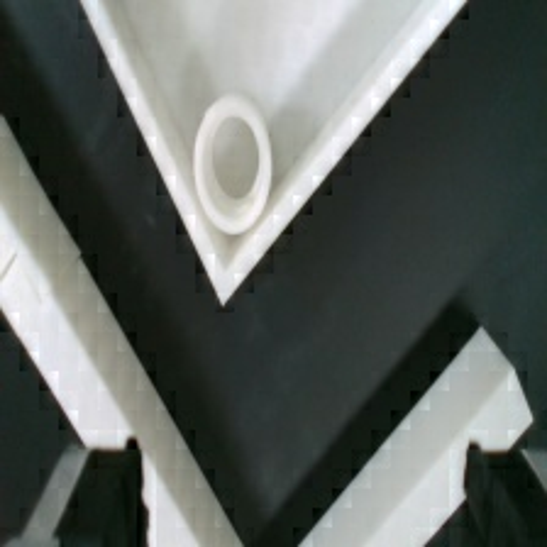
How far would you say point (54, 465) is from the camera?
214mm

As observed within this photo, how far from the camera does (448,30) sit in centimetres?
18.3

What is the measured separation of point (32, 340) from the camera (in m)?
0.173

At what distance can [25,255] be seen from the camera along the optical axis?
16.9 centimetres

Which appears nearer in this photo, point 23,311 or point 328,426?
point 23,311

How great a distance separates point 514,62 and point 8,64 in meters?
0.238

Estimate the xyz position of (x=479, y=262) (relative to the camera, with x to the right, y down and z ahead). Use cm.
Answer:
(10.6, -0.2, 20.2)

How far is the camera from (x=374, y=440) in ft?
0.715

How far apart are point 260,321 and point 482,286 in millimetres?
118

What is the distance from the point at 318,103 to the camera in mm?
185

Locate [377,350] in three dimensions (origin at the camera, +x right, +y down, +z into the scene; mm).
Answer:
(54, 25, 209)

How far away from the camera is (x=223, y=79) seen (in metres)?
0.182

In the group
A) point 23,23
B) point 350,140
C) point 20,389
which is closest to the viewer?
point 350,140

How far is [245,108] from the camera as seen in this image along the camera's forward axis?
15.9cm

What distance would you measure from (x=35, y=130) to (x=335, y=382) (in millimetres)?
165

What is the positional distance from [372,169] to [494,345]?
0.080 meters

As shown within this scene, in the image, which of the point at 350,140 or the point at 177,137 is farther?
the point at 177,137

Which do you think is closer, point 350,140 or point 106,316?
point 350,140

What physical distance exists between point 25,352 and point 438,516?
8.54 inches

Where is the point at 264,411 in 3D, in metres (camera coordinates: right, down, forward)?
(-0.007, 0.044, 0.212)

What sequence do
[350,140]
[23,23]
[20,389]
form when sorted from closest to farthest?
1. [350,140]
2. [23,23]
3. [20,389]

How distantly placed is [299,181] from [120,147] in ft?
0.293

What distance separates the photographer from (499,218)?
7.83 inches
